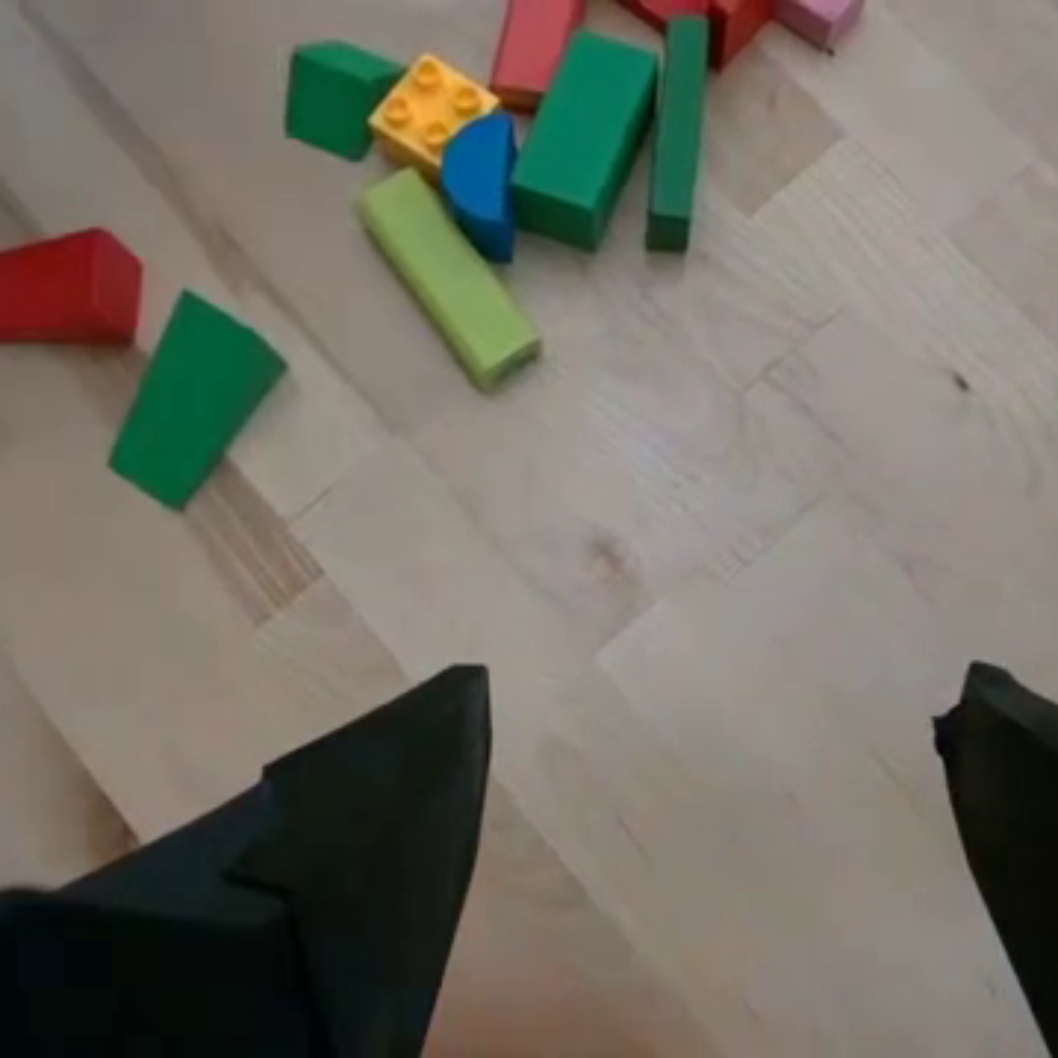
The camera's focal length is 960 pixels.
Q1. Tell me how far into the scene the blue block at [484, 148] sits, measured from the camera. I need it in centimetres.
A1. 30.5 centimetres

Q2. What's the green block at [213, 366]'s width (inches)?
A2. 1.3 inches

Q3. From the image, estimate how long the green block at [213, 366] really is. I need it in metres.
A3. 0.063 metres

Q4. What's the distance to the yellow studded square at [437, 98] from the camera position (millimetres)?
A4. 317 millimetres

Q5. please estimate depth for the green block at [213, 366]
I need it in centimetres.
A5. 30.4 centimetres

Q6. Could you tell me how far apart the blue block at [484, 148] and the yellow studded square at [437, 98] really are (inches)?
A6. 1.2 inches

